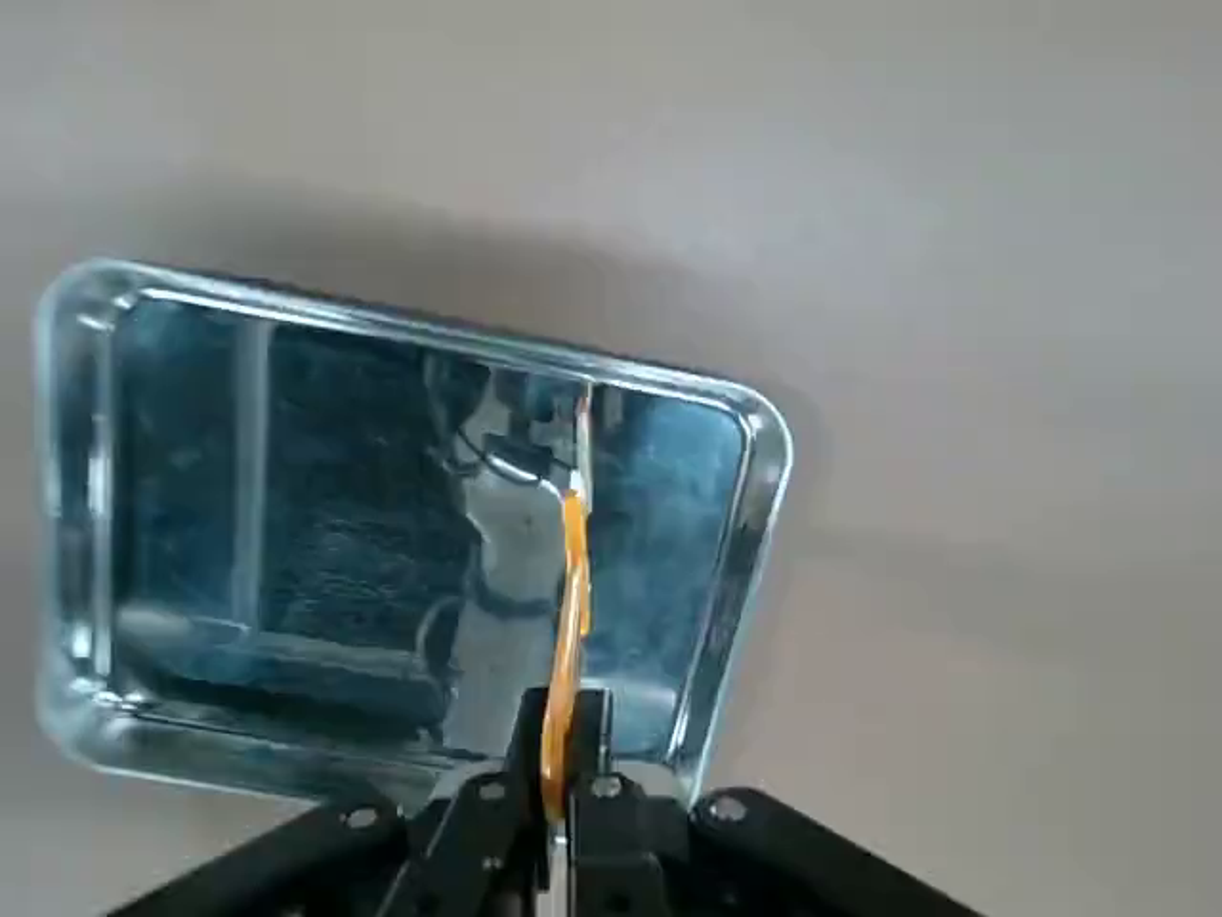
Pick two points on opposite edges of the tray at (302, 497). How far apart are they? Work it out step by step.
Physical size ≈ 27.1 cm
Edges: (43, 503), (743, 617)
Size in pixels = √((743 − 43)² + (617 − 503)²) = 709 px
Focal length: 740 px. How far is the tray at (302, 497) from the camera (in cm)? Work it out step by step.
Depth = focal length × physical size ÷ size in pixels = 740 × 27.1 ÷ 709 = 28.3 cm
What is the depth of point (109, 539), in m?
0.291
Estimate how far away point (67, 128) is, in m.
0.256
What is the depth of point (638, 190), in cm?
26.5
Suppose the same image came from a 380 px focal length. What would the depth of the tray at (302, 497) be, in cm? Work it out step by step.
Depth = focal length × physical size ÷ size in pixels = 380 × 27.1 ÷ 709 = 14.5 cm
